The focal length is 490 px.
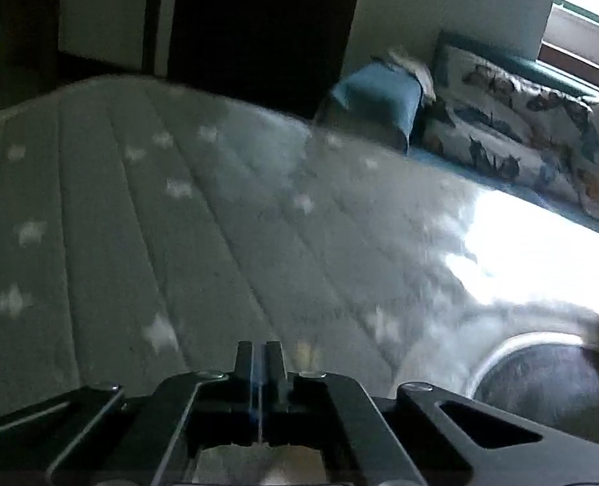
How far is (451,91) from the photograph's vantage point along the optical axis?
159.8 cm

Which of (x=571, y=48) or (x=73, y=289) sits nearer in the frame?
(x=73, y=289)

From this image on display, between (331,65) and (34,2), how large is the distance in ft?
5.59

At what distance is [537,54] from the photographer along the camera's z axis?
1666mm

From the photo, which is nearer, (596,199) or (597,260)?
(597,260)

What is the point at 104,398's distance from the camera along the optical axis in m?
0.09

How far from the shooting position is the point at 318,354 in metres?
0.26

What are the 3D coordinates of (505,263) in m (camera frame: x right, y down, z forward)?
(0.176, 0.018, 0.388)

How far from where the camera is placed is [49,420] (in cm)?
7.8

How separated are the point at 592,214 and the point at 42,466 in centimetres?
172.6

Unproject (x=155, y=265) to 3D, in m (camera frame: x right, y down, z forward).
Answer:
(-0.088, 0.014, 0.291)

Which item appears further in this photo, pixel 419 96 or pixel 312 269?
pixel 419 96

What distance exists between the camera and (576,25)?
196.2 centimetres

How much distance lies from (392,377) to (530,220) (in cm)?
30.5

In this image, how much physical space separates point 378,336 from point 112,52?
2.43 meters

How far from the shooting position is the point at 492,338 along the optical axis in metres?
0.30

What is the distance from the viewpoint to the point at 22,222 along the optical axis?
29.3cm

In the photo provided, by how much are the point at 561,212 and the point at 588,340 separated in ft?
3.96

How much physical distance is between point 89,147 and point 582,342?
445 mm

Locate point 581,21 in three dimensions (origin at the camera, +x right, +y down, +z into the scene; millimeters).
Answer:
(1432, -1087, 1945)

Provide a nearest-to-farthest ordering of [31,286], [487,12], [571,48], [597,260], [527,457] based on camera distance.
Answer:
[527,457] → [31,286] → [597,260] → [487,12] → [571,48]

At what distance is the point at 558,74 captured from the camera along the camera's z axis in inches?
63.65

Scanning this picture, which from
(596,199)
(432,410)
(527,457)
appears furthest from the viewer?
(596,199)
